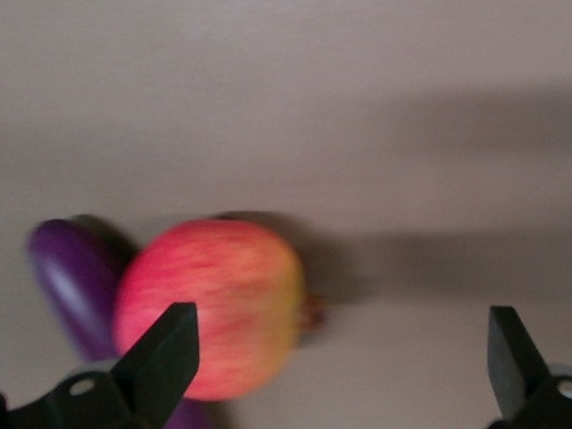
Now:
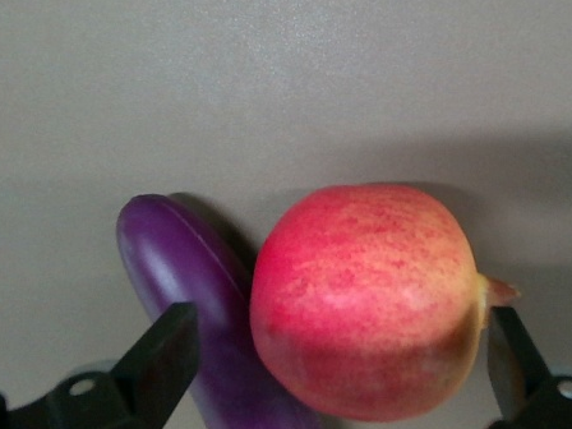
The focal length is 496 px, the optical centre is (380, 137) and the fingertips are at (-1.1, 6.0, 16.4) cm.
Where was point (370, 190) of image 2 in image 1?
[210, 229]
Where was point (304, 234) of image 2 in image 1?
[148, 267]
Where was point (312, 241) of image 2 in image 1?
[152, 274]
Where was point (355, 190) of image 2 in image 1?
[198, 230]
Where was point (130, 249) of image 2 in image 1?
[37, 268]
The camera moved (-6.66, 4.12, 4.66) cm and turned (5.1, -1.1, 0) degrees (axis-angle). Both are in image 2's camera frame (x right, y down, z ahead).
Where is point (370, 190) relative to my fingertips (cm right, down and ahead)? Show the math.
Same point in image 1: (210, 229)
Lens distortion: small
With the camera's turn undone = (210, 229) rotated by (-5.1, 1.1, 0) degrees = (217, 275)
Disparity in x = 217 - 370 = -153 px
Pixels from centre = 217 - 380 = -163 px
Depth = (focal length * move right - pixels from centre * move ahead) / disparity = (496 * (-6.66) - (-163) * 4.66) / (-153) = (-3303.36 - (-759.58)) / (-153) = -2543.78 / (-153) = 16.6 cm
Right of the camera = (x - centre x) * depth / focal length = (370 - 380) * 16.6 / 496 = -0.3 cm
Down from the camera = (y - centre y) * depth / focal length = (190 - 137) * 16.6 / 496 = 1.8 cm
From the fingertips = (right, down, depth) - fingertips = (-0.3, 1.8, 16.6) - (-1.1, 6.0, 16.4) = (0.8, -4.2, 0.2) cm
Between the fingers? no
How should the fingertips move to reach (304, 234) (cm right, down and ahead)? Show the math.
Same point in image 1: (148, 267)
Lens distortion: small
With the camera's turn undone = (148, 267) rotated by (-5.1, 1.1, 0) degrees = (153, 314)
Disparity in x = 153 - 304 = -151 px
Pixels from centre = 153 - 380 = -227 px
Depth = (focal length * move right - pixels from centre * move ahead) / disparity = (496 * (-6.66) - (-227) * 4.66) / (-151) = (-3303.36 - (-1057.82)) / (-151) = -2245.54 / (-151) = 14.9 cm
Right of the camera = (x - centre x) * depth / focal length = (304 - 380) * 14.9 / 496 = -2.3 cm
Down from the camera = (y - centre y) * depth / focal length = (234 - 137) * 14.9 / 496 = 2.9 cm
From the fingertips = (right, down, depth) - fingertips = (-2.3, 2.9, 14.9) - (-1.1, 6.0, 16.4) = (-1.2, -3.1, -1.5) cm
Between the fingers? no
